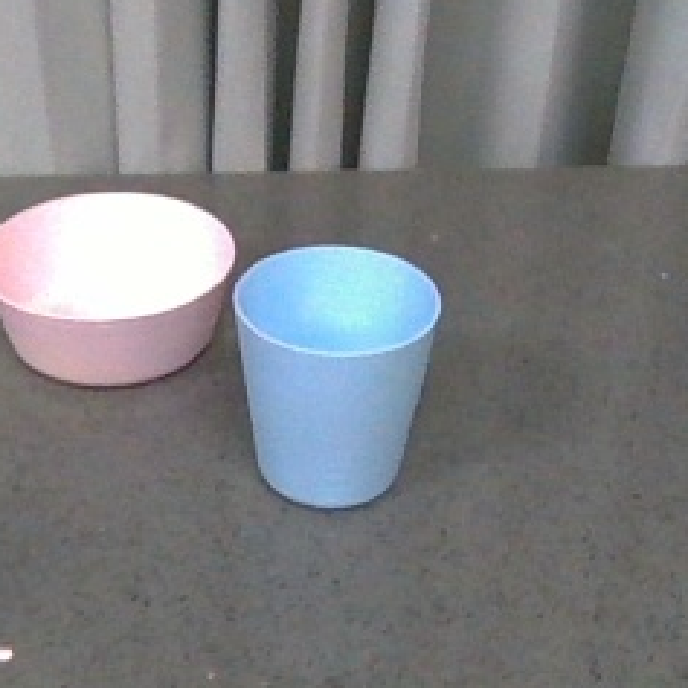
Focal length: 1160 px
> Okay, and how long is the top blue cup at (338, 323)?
10.2 cm
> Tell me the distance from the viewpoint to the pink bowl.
59.5 cm
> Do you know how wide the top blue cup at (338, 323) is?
6.4 cm
